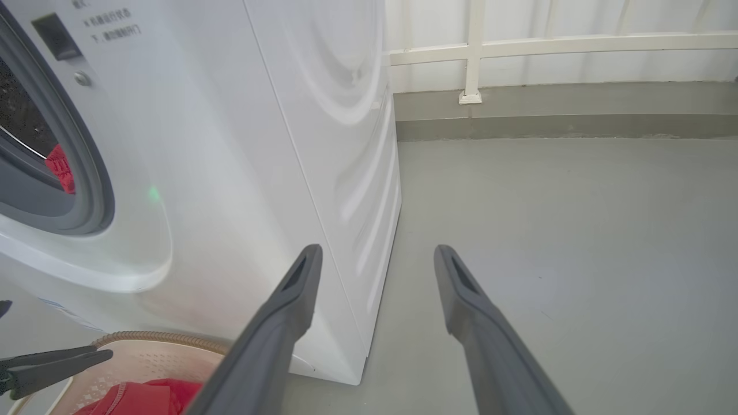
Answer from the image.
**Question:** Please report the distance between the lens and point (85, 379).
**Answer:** Approx. 34.7 cm

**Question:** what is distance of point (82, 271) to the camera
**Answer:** Approx. 33.1 cm

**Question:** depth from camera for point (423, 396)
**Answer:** Approx. 37.2 cm

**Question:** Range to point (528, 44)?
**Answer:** Approx. 73.8 cm

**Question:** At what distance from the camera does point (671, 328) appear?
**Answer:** Approx. 38.7 cm

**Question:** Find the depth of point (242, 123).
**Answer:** Approx. 14.4 cm

